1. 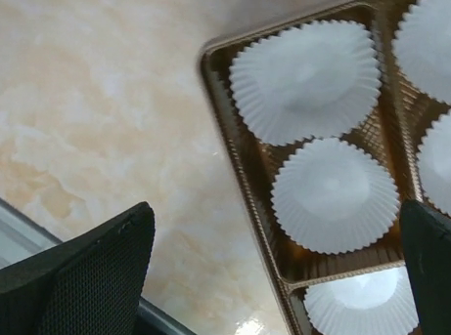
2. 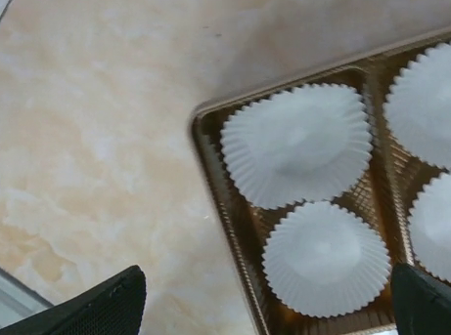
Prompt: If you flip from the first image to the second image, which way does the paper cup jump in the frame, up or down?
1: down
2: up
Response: 1

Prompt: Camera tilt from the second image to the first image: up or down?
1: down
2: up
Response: 1

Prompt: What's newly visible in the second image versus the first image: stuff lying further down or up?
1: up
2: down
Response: 1

